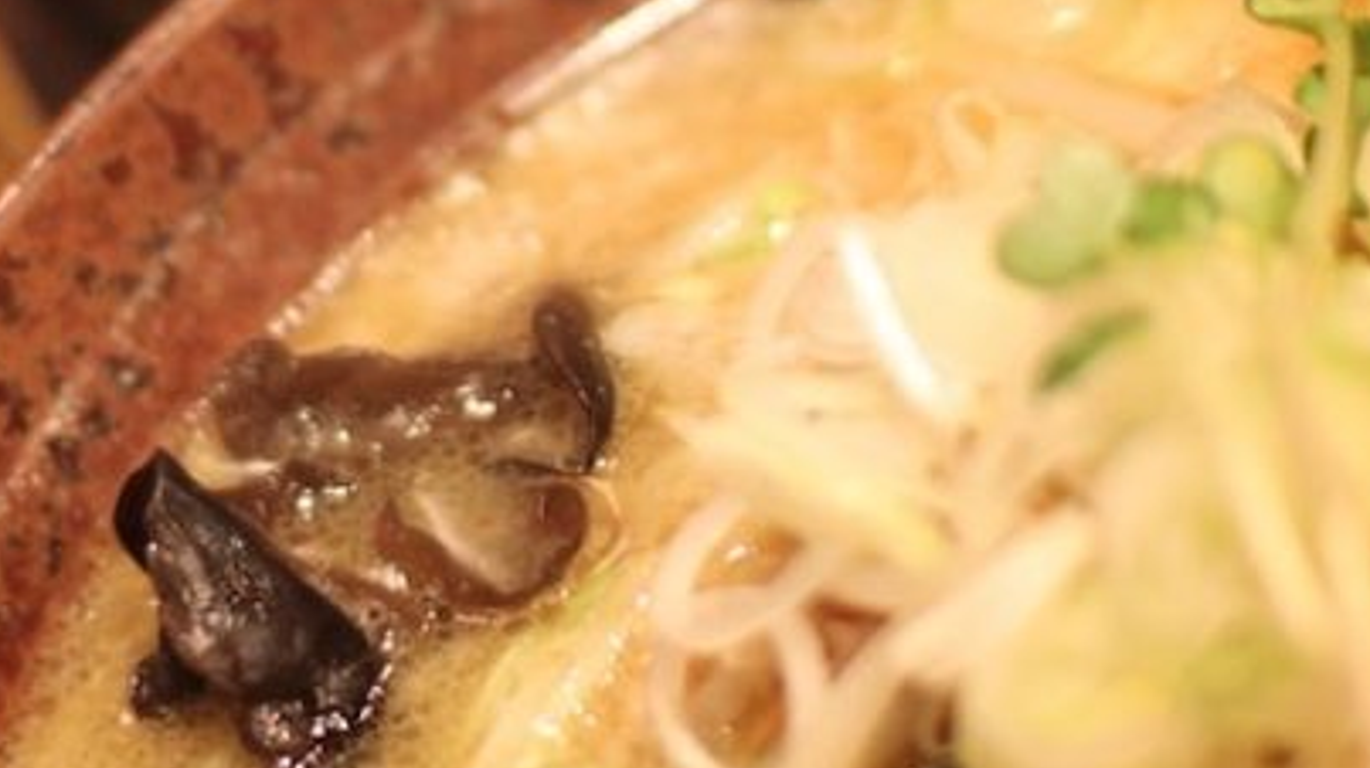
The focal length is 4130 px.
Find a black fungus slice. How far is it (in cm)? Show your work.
Pixel: (426, 460)
Edge pixels: (229, 453), (603, 457)
Size in pixels = √((603 − 229)² + (457 − 453)²) = 374 px
Physical size ≈ 2.6 cm
Depth = focal length × physical size / size in pixels = 4130 × 2.6 / 374 = 28.7 cm
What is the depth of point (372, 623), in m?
0.278
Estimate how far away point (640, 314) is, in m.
0.291
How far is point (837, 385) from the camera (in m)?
0.266
